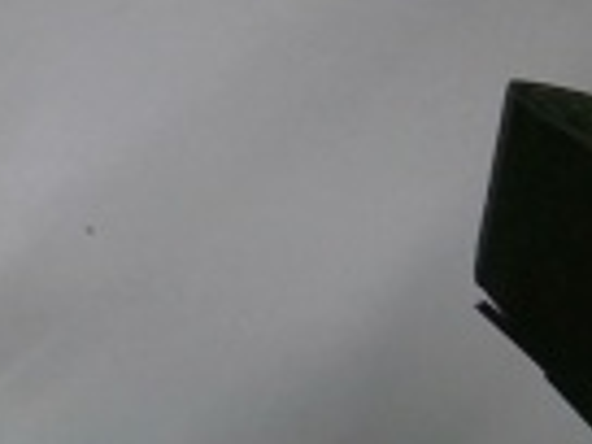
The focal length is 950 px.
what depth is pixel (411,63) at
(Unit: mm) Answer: 234
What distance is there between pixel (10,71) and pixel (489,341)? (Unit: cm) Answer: 12.7
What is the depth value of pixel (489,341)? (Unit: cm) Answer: 18.0
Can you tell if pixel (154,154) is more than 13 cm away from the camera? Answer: Yes
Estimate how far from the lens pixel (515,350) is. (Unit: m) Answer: 0.178
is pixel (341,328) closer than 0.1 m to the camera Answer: No
